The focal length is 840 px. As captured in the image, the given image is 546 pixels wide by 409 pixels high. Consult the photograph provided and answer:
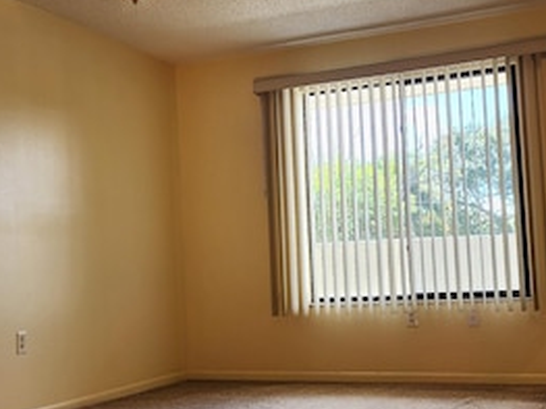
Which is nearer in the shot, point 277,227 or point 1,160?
point 1,160

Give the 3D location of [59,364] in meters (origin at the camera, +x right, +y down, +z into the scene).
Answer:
(-1.15, 0.86, 4.55)

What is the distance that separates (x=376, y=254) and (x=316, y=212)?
0.50m

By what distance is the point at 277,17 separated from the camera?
16.1ft

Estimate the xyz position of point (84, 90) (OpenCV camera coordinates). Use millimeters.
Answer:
(-1096, -663, 4925)

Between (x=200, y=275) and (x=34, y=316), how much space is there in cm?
152

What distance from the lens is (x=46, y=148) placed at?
15.1 ft

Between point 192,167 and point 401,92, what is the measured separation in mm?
1551

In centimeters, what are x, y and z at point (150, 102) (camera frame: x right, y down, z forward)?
(-80, -67, 557)

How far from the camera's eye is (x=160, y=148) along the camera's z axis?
5.63 metres

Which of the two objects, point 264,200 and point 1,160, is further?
point 264,200

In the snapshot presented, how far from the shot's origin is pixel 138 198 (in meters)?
5.35

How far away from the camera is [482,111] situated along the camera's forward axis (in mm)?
4911

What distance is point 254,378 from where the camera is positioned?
18.0 ft

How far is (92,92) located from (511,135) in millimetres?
2454

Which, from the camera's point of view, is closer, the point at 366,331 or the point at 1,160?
the point at 1,160

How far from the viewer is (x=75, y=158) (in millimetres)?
4812

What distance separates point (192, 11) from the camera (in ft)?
15.5

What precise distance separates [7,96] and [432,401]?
2669 millimetres

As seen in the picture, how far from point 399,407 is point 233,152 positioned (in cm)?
222

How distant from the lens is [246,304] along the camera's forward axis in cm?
556
